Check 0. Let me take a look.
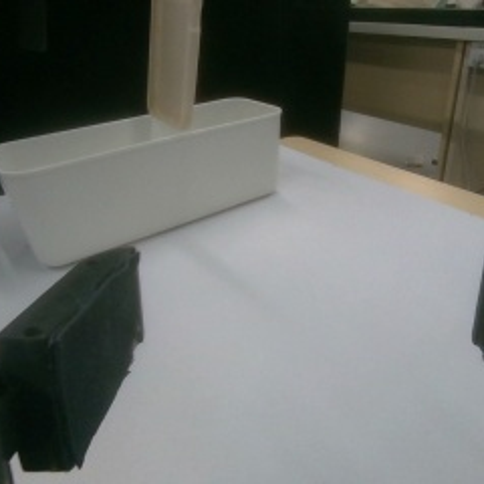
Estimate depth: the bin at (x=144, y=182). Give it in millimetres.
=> Approximately 401 mm.
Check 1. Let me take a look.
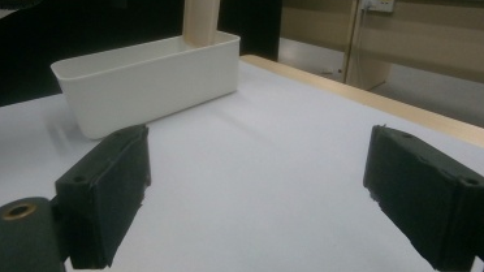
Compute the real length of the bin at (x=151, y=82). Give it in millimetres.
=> Approximately 259 mm.
